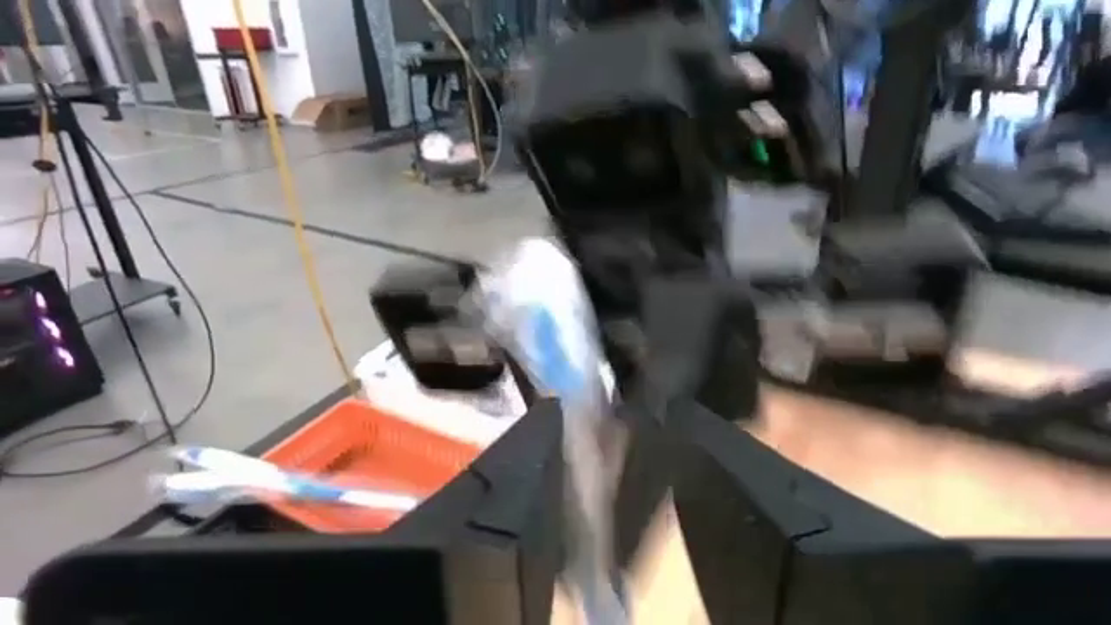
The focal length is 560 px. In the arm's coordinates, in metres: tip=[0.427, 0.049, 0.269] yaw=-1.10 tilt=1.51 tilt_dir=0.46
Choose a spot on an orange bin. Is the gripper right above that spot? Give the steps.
Orange bin: pixel (360, 448)
Spot straight below the gripper: (601, 550)
Gap right in the image ≈ -0.175 m
Gap up in the image ≈ 0.302 m
Image right, in the arm's axes = (cos(yaw), sin(yaw)) = (cos(-1.10), sin(-1.10)) = (0.454, -0.891)
Image up, in the arm's axes = (-sin(yaw), cos(yaw)) = (0.891, 0.454)
Move = gap right * image right + gap up * image up = -0.175 * (0.454, -0.891) + 0.302 * (0.891, 0.454) = (0.190, 0.293) m
Target = tip + move = (0.427, 0.049) + (0.190, 0.293) = (0.617, 0.342) m
Length of the move = sqrt(0.190^2 + 0.293^2) = 0.349 m
Lined up (within 0.02 m)? 0.349 >= 0.02, so no
